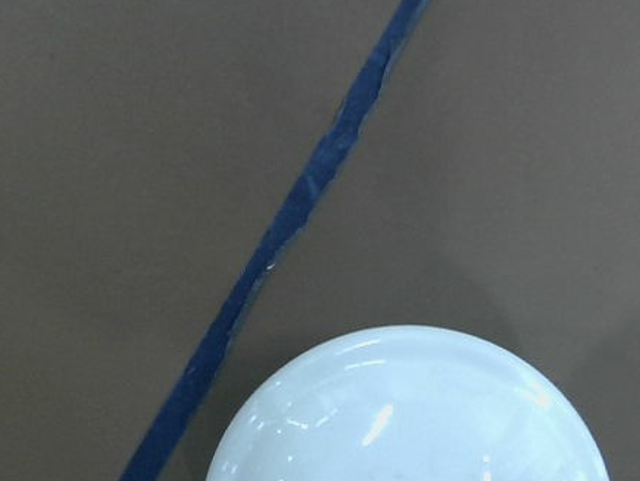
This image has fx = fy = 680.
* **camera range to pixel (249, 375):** 0.208 m
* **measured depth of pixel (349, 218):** 0.207 m
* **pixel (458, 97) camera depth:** 0.205 m
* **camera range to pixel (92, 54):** 0.208 m
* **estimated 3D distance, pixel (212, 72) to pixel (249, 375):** 0.092 m
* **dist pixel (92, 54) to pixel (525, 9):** 0.131 m
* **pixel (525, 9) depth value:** 0.203 m
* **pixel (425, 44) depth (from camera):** 0.205 m
